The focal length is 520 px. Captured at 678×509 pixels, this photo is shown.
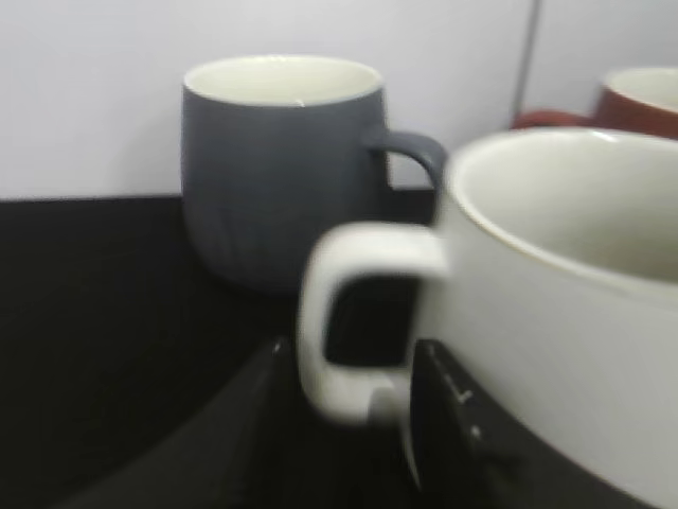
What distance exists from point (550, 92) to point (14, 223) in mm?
293

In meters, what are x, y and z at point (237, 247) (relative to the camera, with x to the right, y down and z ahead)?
(-0.040, 0.004, 0.208)

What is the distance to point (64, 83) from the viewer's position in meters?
0.271

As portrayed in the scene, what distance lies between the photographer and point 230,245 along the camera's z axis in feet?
0.685

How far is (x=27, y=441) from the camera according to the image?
0.156 meters

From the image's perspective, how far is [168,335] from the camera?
7.66 inches

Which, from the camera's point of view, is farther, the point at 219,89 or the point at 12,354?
the point at 219,89

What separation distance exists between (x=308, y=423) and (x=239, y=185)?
0.089 meters

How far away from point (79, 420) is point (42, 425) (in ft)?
0.035

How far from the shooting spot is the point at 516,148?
135mm

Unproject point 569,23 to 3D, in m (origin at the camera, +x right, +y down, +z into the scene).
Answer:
(0.122, -0.113, 0.278)

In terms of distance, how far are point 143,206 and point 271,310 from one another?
0.115 m

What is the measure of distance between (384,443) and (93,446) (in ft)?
0.281

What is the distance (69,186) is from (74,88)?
5.7cm

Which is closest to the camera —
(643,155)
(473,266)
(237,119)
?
(473,266)

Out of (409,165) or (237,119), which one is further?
(409,165)

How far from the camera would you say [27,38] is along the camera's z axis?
25.8 cm

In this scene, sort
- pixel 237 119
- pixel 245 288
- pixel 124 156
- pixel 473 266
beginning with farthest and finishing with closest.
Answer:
pixel 124 156
pixel 245 288
pixel 237 119
pixel 473 266

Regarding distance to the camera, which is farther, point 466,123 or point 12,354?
point 466,123

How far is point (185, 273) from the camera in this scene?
8.97 inches

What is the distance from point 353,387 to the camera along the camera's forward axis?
13.4 centimetres

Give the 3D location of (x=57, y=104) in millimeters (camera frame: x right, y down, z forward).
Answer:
(-148, -70, 276)

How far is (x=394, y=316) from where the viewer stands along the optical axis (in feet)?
0.669
